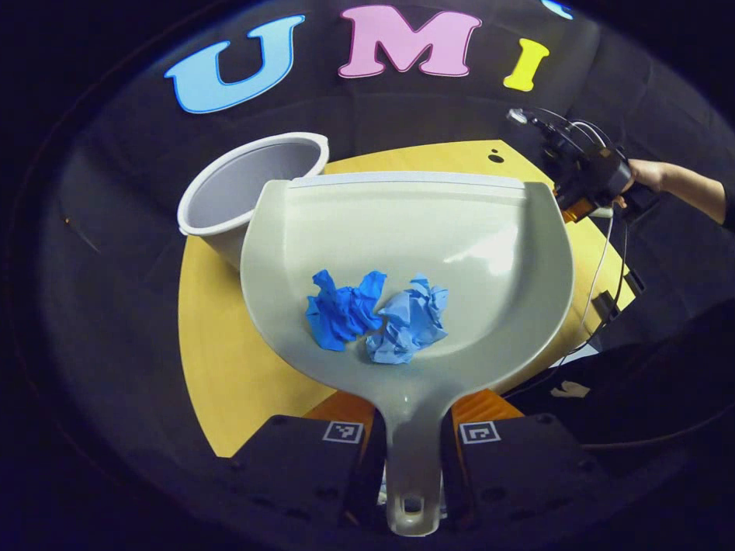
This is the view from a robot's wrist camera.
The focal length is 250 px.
Is there a pale grey dustpan in view? Reply YES or NO. YES
Distance between the surface at (372, 202) and the surface at (508, 279) please
Tell me briefly. Estimated: 0.098 m.
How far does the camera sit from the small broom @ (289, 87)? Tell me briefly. This photo doesn't show any small broom.
